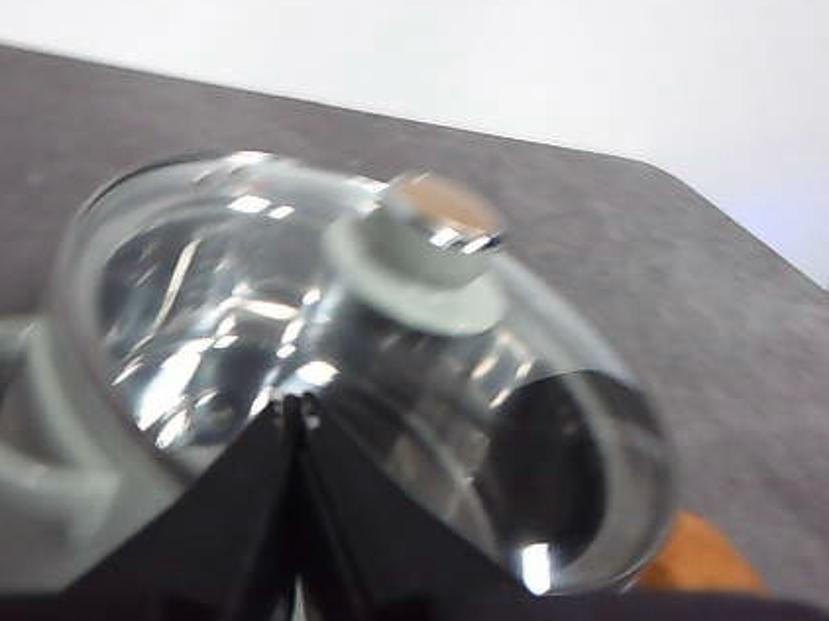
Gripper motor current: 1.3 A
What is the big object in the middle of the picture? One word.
Lid
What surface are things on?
They are on a dark grey surface with a pale area beyond its edge.
Sideways, where's the point at (700, 557) compared to the fingertips?
Right by 20.6 cm.
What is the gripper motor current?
The gripper motor current is 1.3 A.
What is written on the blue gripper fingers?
The fingers are black, with no visible writing.
